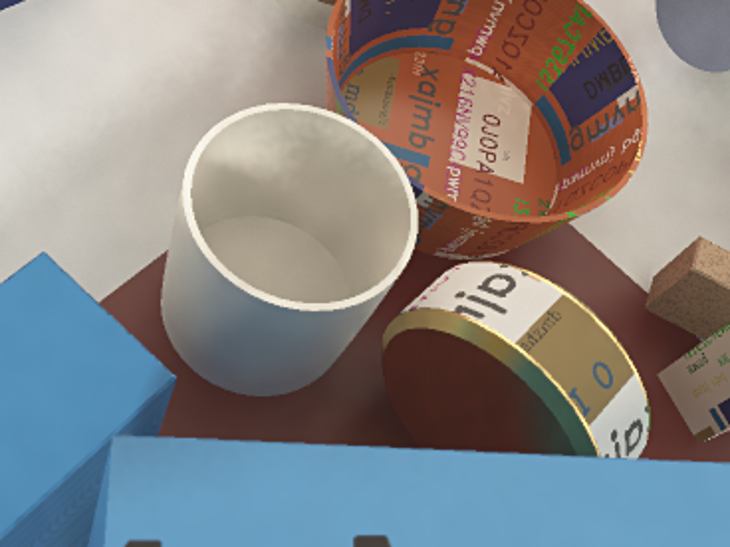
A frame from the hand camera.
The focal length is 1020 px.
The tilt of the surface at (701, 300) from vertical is 0 degrees.
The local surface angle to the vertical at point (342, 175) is 1 degree.
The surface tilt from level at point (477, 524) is 0 degrees.
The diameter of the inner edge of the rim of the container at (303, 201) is 0.068 m.
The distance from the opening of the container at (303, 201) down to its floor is 0.065 m.
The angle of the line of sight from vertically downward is 32 degrees.
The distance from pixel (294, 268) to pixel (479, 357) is 0.096 m.
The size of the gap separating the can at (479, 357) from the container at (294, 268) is 0.006 m.
